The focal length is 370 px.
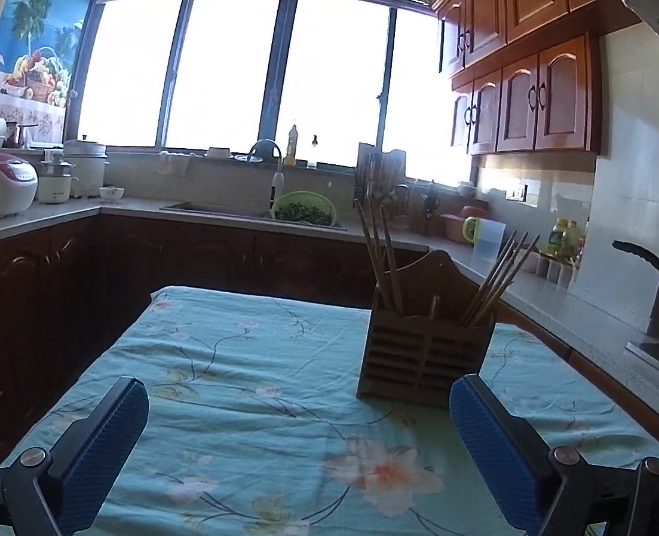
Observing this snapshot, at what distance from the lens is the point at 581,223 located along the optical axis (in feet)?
4.31

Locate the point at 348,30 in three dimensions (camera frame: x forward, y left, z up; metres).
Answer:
(2.034, -0.147, 1.508)

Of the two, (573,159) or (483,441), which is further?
(573,159)

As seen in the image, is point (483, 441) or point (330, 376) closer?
point (483, 441)

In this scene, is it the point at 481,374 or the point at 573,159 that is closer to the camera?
the point at 481,374

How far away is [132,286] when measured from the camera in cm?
148.7

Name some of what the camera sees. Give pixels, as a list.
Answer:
- counter [538,294]

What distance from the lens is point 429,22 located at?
2055mm

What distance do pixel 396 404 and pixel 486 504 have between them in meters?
0.18

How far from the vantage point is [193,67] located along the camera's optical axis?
197.7cm

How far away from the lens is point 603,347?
0.58 meters

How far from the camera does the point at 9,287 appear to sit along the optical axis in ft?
2.77

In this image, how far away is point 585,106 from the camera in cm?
94.5

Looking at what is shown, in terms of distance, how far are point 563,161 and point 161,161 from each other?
2.07 m

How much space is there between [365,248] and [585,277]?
0.88 metres

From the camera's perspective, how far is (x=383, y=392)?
45.2 centimetres

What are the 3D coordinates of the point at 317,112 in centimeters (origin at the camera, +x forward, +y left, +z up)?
(215.5, 6.1, 95.6)

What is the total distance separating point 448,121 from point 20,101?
2.50 metres
